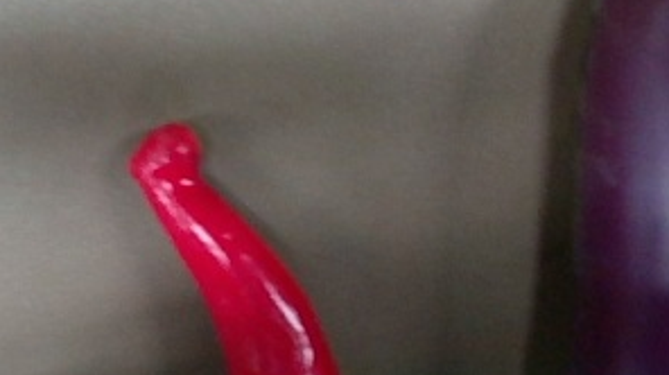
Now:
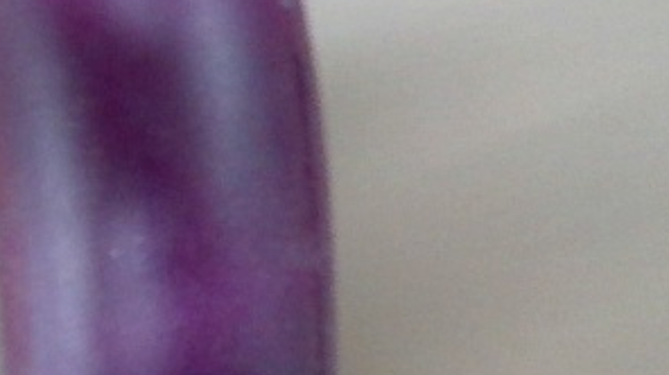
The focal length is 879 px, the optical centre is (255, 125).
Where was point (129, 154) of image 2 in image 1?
moved
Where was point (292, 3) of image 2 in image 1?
moved
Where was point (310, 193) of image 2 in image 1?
moved
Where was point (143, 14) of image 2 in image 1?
moved
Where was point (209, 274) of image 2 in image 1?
moved
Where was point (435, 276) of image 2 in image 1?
out of view
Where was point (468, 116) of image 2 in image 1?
out of view
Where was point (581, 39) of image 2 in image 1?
out of view
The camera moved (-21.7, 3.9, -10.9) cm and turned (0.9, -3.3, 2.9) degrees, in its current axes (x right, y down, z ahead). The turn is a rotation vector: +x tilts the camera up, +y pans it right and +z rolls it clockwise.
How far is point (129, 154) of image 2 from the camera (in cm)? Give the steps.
Match in image 1: it moved, so can't triangulate
Depth ≈ 10.2 cm
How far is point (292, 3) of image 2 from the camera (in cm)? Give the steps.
Match in image 1: it moved, so can't triangulate
Depth ≈ 12.5 cm
